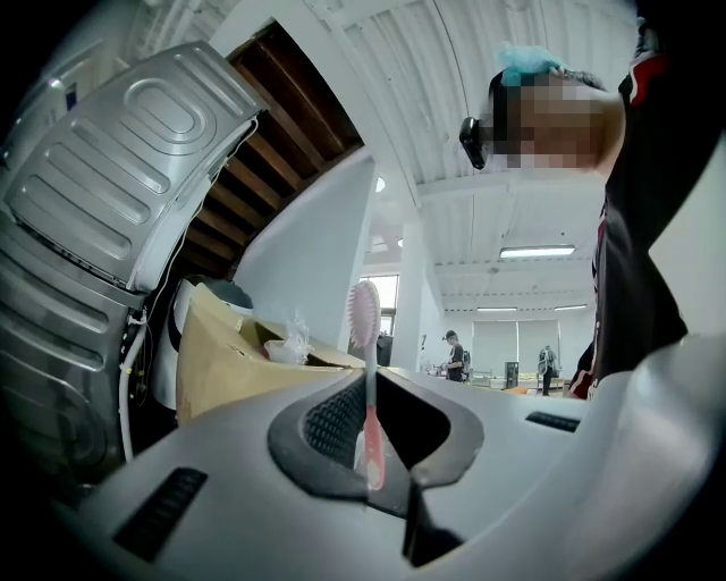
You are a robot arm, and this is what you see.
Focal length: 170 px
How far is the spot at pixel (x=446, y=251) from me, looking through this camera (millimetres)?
2883 millimetres
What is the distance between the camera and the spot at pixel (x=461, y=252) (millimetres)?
2817 millimetres
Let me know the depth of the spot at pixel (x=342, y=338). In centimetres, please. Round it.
86 centimetres
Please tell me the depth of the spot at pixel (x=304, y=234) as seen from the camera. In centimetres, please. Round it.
137 centimetres
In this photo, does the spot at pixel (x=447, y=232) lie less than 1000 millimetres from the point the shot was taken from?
no
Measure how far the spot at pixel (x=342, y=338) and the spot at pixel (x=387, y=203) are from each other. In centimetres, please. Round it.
180 centimetres
